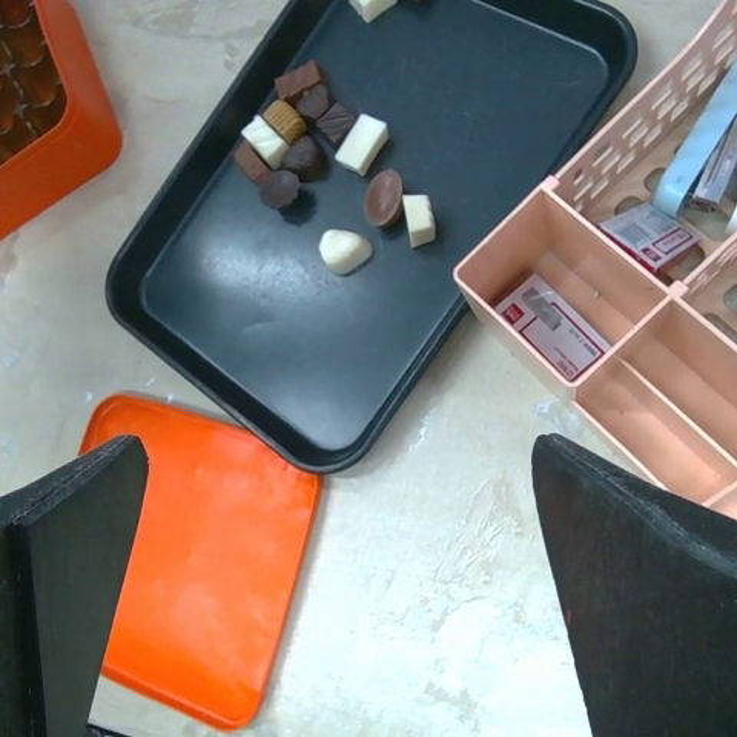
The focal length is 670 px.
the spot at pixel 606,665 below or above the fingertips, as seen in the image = below
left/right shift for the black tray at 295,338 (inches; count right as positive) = -1.2
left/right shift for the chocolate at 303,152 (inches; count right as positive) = -1.1
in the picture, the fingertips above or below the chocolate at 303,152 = below
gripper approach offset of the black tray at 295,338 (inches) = 8.9
